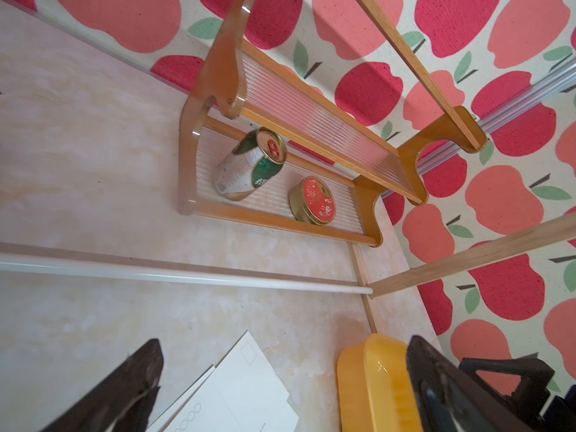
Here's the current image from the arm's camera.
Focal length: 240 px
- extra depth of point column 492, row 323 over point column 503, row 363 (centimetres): 38.9
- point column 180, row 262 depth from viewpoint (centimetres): 29.9
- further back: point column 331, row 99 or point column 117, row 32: point column 331, row 99
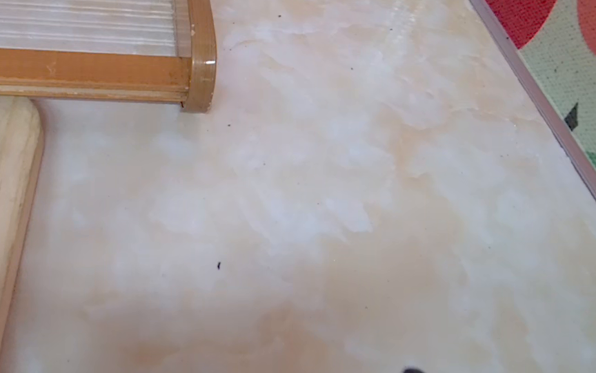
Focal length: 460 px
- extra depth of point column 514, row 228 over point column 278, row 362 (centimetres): 7.9
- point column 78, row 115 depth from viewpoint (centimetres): 19.6
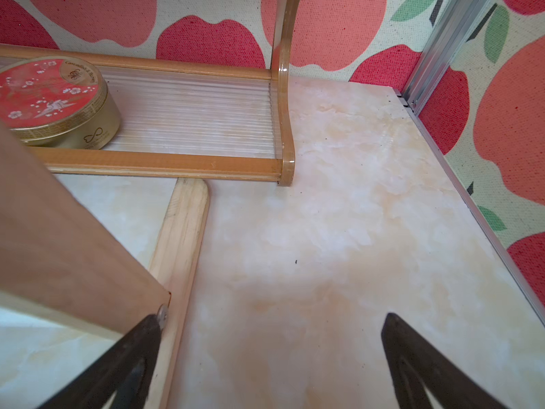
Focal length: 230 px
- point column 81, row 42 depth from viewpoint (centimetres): 34.7
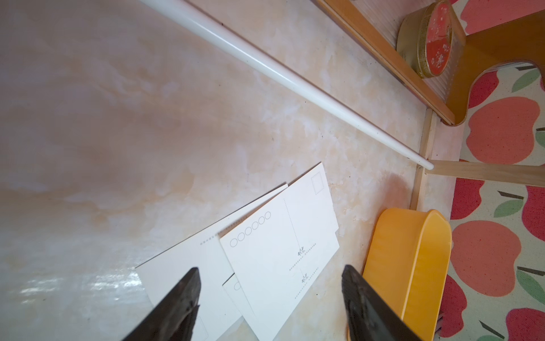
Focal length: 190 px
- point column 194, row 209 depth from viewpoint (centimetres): 15.5
